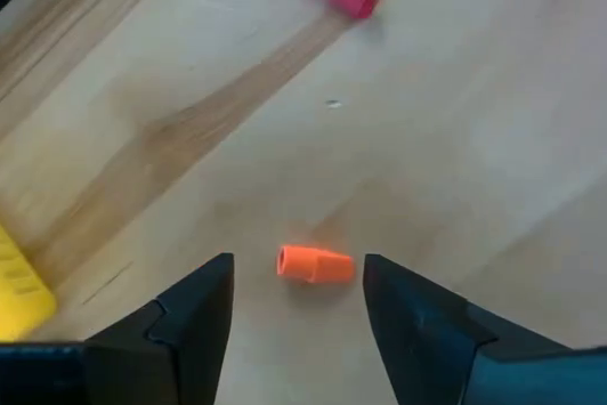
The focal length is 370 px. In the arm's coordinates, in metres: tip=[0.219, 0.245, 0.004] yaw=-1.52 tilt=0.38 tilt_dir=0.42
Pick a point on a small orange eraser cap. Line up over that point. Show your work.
Small orange eraser cap: pixel (315, 265)
Where the gripper would land: (308, 266)
Offset right in the image ≈ 0.003 m
Offset up in the image ≈ 0.001 m
Image right, in the arm's axes = (cos(yaw), sin(yaw)) = (cos(-1.52), sin(-1.52)) = (0.051, -0.999)
Image up, in the arm's axes = (-sin(yaw), cos(yaw)) = (0.999, 0.051)
Move = offset right × image right + offset up × image up = 0.003 × (0.051, -0.999) + 0.001 × (0.999, 0.051) = (0.001, -0.003) m
Goal = tip + move = (0.219, 0.245) + (0.001, -0.003) = (0.220, 0.242) m
Distance to move = √(0.001² + (-0.003)²) = 0.003 m
Lined up already (within 0.02 m)? 0.003 < 0.02, so yes
